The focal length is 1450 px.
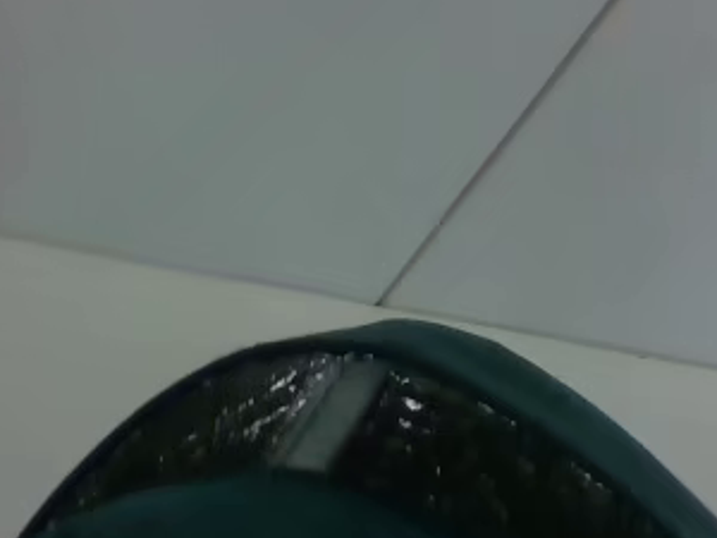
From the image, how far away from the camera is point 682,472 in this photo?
632 mm

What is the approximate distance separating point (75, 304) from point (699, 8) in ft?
0.780

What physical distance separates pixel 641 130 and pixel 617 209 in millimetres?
43

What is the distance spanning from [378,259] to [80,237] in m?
0.122

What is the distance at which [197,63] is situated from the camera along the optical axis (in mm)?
471

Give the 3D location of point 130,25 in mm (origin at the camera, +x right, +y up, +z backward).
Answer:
(-71, 75, -451)

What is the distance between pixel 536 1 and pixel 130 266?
0.560 feet

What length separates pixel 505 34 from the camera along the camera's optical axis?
1.641 ft

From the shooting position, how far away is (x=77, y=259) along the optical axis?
1.696 ft

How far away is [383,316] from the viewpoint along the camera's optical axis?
59.6cm

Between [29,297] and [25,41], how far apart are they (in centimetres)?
9.1

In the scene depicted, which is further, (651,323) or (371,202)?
(651,323)

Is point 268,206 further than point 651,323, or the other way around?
point 651,323

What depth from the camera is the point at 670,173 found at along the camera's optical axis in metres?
0.581

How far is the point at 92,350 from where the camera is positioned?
1.596 ft

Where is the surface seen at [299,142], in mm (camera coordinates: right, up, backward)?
(-21, 44, -511)

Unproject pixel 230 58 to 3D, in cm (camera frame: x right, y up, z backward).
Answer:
(-4.1, 6.8, -47.3)

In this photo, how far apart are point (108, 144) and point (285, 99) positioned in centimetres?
6.1

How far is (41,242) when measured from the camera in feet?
1.681

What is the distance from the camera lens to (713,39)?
1.740 ft
